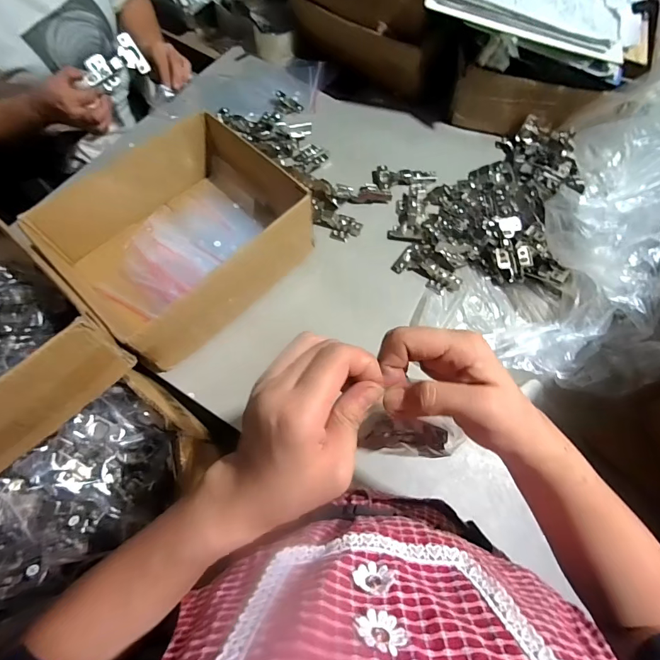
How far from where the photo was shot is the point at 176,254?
62.7 cm

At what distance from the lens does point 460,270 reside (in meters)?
0.641

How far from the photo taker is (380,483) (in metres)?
0.528

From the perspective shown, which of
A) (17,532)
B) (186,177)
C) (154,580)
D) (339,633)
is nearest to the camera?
(339,633)

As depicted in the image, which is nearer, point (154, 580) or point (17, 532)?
point (154, 580)

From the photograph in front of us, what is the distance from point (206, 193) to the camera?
2.269ft

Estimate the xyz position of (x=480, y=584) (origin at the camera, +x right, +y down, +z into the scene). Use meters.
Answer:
(0.101, 0.169, 0.262)

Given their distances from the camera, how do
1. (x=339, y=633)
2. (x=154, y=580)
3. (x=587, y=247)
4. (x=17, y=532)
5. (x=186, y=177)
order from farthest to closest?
(x=186, y=177) > (x=587, y=247) > (x=17, y=532) > (x=154, y=580) > (x=339, y=633)

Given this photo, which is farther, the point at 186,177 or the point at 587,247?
the point at 186,177

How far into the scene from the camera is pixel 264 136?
71.8 centimetres

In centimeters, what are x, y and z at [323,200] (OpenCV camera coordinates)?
(-1.0, -23.5, 69.3)

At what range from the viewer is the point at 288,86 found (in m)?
0.810

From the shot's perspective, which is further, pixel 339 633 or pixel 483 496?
pixel 483 496

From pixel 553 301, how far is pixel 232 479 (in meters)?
0.586

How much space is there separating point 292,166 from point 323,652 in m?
0.682

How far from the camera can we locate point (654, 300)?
0.534 meters

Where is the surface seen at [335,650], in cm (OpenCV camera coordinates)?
(0.3, 16.7, 20.9)

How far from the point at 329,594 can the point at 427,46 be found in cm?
88.9

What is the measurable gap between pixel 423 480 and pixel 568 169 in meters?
0.575

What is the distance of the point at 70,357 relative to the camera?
423 millimetres

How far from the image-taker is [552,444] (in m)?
0.265

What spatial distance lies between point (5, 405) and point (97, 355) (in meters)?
0.091

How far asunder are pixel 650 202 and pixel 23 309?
0.817m
